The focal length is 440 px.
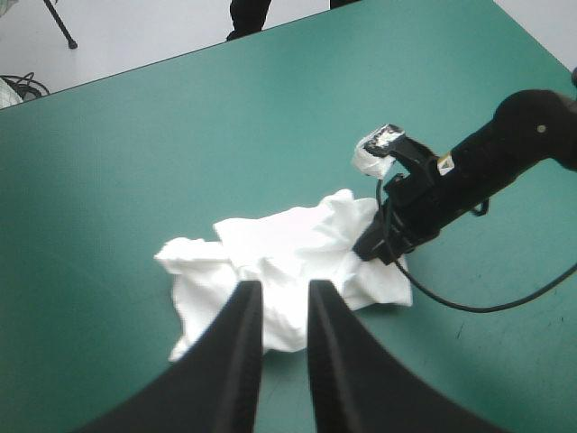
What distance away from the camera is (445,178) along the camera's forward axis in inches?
15.77

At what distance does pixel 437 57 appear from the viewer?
71.1cm

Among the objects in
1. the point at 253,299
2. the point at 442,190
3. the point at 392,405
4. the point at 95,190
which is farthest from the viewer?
the point at 95,190

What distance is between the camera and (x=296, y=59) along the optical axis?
2.234 ft

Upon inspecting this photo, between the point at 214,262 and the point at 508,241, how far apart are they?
358 mm

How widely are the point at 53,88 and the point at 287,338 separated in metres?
1.453

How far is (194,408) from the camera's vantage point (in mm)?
64

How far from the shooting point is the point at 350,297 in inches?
19.45

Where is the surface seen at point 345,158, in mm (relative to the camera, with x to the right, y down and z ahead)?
(82, -48, 598)

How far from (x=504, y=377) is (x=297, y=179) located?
0.316 meters

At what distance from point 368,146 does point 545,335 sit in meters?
0.301

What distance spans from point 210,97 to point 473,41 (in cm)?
44.1

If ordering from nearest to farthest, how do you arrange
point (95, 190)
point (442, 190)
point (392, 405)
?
point (392, 405), point (442, 190), point (95, 190)

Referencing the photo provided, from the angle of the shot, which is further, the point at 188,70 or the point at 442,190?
the point at 188,70

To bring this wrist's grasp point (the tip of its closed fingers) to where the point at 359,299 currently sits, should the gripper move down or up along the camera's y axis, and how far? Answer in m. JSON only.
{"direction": "down", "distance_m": 0.086}

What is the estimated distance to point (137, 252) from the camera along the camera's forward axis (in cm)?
50.8

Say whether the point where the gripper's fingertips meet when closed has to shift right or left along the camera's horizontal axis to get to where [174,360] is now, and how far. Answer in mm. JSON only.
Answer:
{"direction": "left", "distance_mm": 113}

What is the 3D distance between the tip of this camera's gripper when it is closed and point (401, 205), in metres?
0.339

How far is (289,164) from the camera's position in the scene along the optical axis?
585mm

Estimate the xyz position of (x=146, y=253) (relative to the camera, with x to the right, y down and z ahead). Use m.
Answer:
(-0.157, 0.067, 0.508)

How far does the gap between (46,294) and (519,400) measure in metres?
0.503

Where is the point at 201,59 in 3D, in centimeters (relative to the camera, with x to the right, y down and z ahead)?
(-12.4, -20.0, 66.4)

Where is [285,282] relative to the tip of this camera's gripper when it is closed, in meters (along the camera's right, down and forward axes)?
(-0.001, 0.067, 0.375)

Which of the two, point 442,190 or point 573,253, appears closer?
point 442,190

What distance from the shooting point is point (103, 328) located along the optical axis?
0.463 m

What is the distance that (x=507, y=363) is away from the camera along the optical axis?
478mm
